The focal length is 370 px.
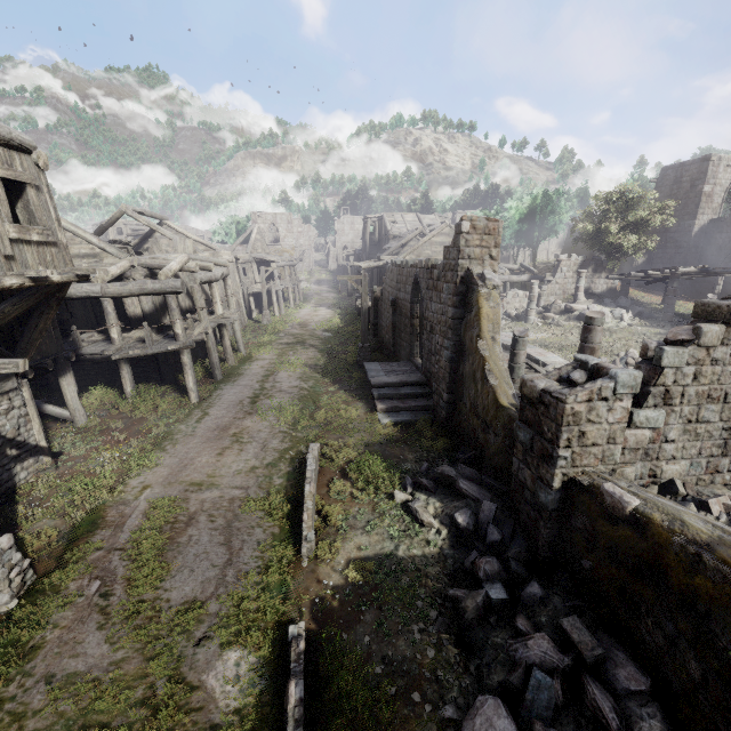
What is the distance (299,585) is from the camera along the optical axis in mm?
7332

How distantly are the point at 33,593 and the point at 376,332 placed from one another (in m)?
21.2

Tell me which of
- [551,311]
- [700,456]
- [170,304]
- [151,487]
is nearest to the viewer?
[700,456]

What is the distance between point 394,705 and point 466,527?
11.5 ft

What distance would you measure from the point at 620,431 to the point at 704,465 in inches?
116

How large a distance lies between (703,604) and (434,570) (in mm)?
4353

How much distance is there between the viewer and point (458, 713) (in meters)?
5.45

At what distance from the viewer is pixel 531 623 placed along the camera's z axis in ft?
20.2

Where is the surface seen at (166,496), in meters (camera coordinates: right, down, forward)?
(-5.12, 3.36, 9.38)

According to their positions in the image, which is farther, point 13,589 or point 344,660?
point 13,589

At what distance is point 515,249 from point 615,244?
27.6 metres

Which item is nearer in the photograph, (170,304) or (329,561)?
(329,561)

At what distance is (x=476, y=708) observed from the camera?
5.27 meters

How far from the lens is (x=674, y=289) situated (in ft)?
71.5

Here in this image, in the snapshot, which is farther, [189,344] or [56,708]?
[189,344]

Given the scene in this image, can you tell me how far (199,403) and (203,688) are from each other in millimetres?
10883

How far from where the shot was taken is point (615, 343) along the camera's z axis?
2000cm

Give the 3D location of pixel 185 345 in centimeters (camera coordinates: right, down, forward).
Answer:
(-706, -78, 1434)

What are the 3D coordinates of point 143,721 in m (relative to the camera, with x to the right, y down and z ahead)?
(-3.16, 5.05, 5.19)

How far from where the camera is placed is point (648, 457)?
7484 mm

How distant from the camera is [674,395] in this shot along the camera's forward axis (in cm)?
714

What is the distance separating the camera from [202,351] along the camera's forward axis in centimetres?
2120

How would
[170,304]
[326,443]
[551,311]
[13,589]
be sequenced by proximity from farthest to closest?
1. [551,311]
2. [170,304]
3. [326,443]
4. [13,589]
